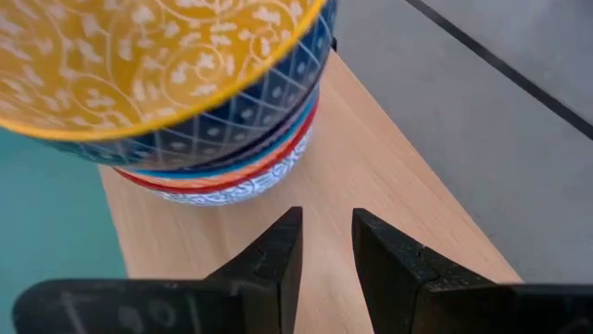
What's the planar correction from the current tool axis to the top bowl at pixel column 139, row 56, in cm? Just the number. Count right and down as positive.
[-8.9, -5.6]
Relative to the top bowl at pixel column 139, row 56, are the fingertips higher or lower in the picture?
lower
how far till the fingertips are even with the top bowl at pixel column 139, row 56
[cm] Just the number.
5.9
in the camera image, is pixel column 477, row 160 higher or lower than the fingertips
higher
